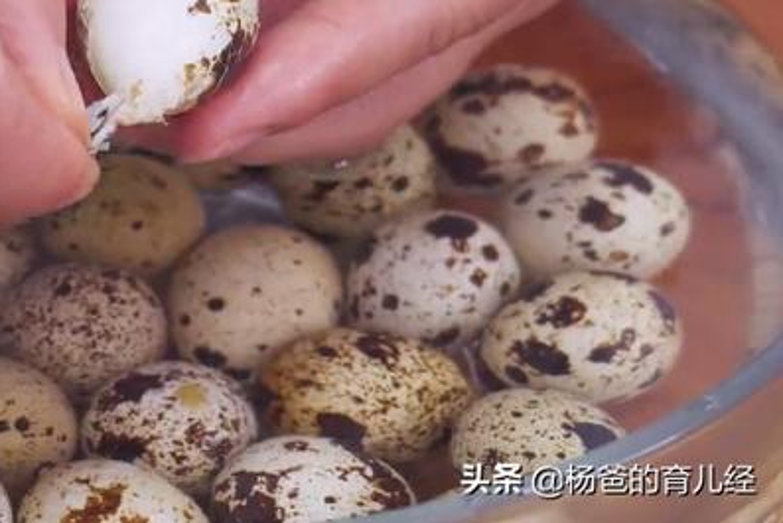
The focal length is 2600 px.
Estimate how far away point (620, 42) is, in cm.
47.5
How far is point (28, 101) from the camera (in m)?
0.325
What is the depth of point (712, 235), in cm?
43.8
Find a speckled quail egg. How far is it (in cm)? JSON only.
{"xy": [365, 391], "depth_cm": 39.3}
